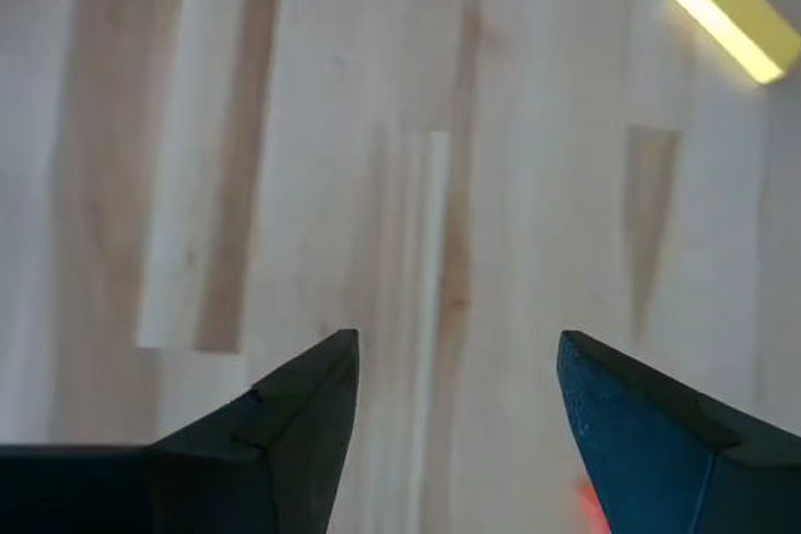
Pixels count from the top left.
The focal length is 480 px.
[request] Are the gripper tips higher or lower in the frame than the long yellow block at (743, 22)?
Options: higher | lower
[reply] lower
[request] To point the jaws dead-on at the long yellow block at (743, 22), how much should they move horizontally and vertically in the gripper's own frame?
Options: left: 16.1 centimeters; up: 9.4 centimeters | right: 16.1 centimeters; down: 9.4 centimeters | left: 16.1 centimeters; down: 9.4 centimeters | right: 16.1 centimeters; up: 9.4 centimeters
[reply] right: 16.1 centimeters; up: 9.4 centimeters
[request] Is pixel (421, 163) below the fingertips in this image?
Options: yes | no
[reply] no
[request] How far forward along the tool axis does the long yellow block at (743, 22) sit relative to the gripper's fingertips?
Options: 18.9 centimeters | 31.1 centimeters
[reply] 18.9 centimeters
